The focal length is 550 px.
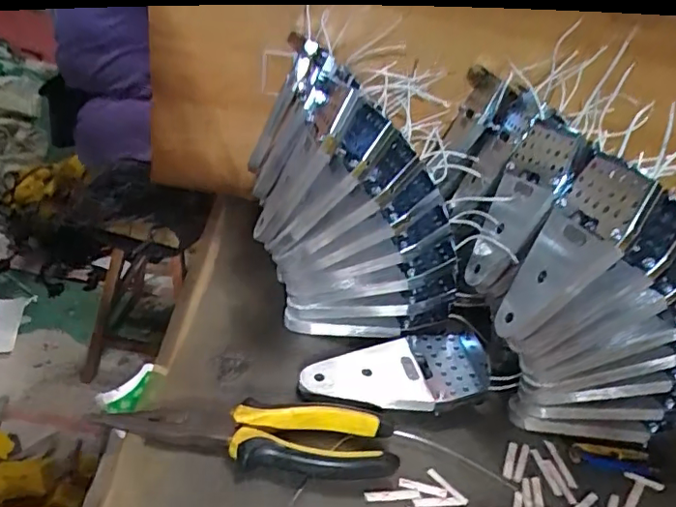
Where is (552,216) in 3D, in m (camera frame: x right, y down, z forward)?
(0.152, -0.026, 0.390)

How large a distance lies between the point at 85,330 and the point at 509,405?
127.3 centimetres

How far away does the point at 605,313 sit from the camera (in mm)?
352

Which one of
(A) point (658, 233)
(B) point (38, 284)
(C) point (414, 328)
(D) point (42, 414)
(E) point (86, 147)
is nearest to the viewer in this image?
(A) point (658, 233)

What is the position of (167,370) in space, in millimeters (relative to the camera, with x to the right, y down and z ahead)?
(-124, 85, 395)

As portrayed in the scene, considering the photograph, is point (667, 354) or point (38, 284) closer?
point (667, 354)

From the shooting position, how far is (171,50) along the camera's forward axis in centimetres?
44.4

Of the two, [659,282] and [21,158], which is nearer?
[659,282]

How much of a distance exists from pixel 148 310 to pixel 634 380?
5.013 ft

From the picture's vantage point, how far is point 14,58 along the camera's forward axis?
2209 millimetres

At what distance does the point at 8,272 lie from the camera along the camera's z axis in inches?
59.94

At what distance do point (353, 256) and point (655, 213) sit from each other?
0.200 meters

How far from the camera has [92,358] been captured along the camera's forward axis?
4.518 ft

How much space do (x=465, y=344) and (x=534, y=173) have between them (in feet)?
0.470

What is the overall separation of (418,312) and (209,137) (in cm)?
30.7

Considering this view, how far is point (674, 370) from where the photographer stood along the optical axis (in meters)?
0.380

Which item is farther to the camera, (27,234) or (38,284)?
(27,234)

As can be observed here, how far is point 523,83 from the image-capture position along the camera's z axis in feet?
1.589

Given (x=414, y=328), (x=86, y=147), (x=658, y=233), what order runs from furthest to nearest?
1. (x=86, y=147)
2. (x=414, y=328)
3. (x=658, y=233)

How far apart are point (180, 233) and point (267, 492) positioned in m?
0.731

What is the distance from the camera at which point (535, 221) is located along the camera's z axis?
1.331ft

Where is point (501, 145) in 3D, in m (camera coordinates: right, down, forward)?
(0.141, -0.093, 0.475)

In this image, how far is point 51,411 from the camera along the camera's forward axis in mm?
1183
